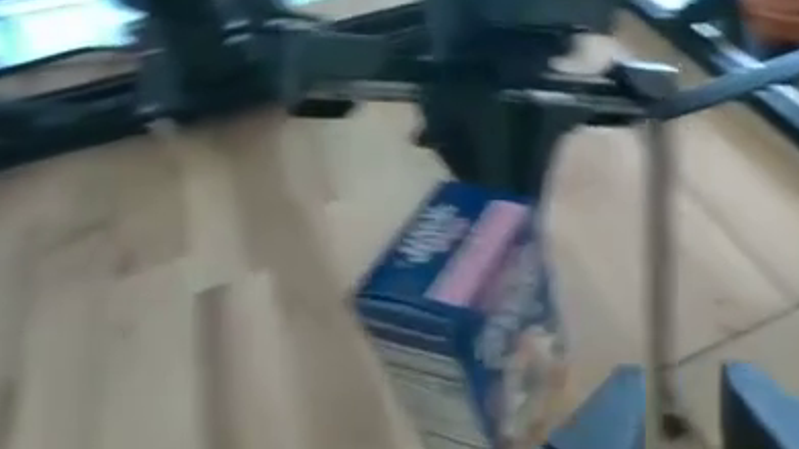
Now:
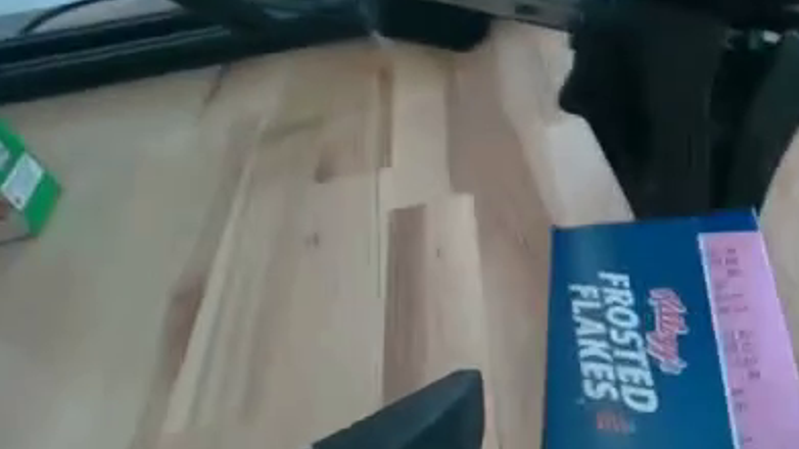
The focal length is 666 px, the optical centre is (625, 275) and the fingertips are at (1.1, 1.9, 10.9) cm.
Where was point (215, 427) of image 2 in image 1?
out of view
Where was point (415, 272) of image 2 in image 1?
[225, 344]
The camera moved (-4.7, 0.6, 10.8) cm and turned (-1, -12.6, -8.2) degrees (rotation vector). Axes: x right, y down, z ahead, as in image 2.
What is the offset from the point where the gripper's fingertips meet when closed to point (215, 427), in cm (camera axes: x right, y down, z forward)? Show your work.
Match in image 1: out of view, so can't triangulate
Estimated depth ~ 26.1 cm
Right of the camera ~ -16.3 cm
Down from the camera ~ 6.0 cm
Offset = (right, down, depth) - fingertips = (-16.3, 6.0, 26.1) - (1.1, 1.9, 10.9) = (-17.4, 4.1, 15.2) cm
Between the fingers? no
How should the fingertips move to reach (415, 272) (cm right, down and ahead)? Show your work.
Match in image 1: (225, 344)
Lens distortion: small, but there's too little parallax to triangulate reliably
Estimated depth ~ 31.3 cm
Right of the camera = (x - centre x) * depth / focal length = (415 - 625) * 31.3 / 666 = -9.9 cm
Down from the camera = (y - centre y) * depth / focal length = (272 - 275) * 31.3 / 666 = -0.1 cm
Offset = (right, down, depth) - fingertips = (-9.9, -0.1, 31.3) - (1.1, 1.9, 10.9) = (-11.0, -2.0, 20.4) cm
Between the fingers? no
